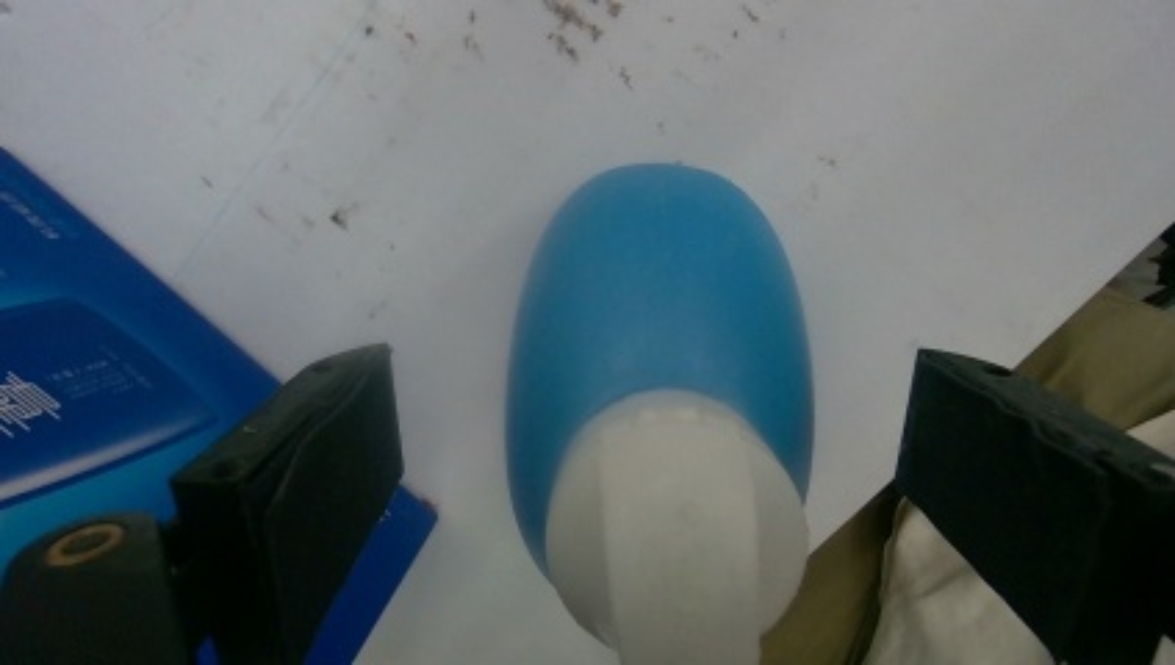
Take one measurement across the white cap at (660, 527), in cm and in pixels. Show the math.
Actual size ≈ 3.2 cm
Edges: (547, 527), (805, 527)
Size in pixels = 805 - 547 = 258 px
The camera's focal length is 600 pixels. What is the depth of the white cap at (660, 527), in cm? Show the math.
Depth = focal length · actual size / size in pixels = 600 · 3.2 / 258 = 7.4 cm
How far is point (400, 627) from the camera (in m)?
0.292
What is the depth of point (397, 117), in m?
0.245
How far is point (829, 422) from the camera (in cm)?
26.6
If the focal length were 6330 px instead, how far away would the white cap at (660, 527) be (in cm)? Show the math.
Depth = focal length · actual size / size in pixels = 6330 · 3.2 / 258 = 78.5 cm
